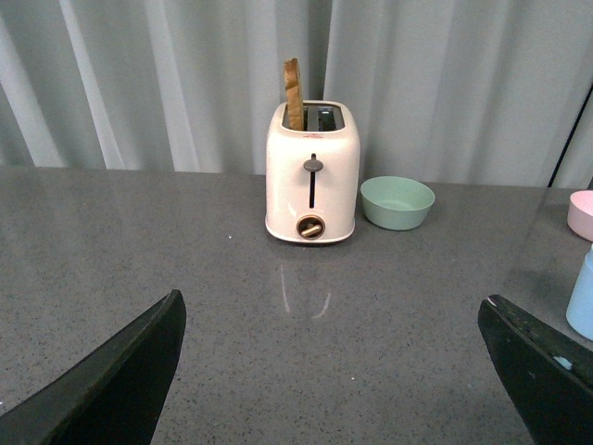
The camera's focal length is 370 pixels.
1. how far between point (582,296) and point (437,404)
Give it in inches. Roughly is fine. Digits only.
9
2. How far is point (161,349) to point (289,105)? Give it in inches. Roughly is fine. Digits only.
19
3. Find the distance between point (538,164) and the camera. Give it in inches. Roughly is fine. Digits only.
28
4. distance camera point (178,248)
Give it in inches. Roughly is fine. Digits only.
22
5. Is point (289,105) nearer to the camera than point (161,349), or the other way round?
point (161,349)
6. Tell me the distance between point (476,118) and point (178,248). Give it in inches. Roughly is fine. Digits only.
23
